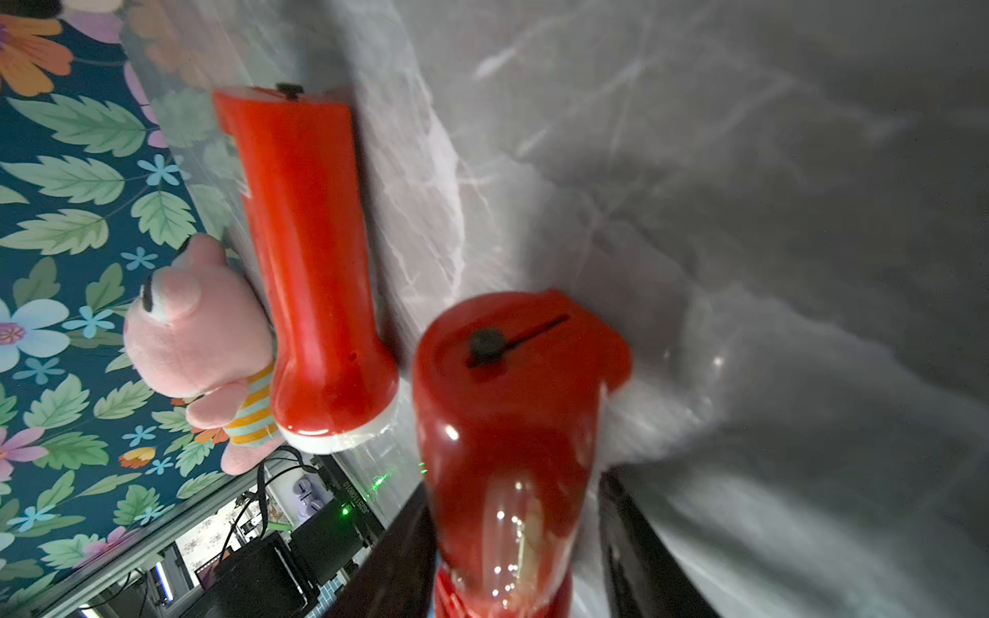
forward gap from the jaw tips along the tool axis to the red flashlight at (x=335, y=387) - 36 millimeters
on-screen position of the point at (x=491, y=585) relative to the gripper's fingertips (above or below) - Below
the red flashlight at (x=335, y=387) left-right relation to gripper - Left
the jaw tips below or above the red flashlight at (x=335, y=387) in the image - Below
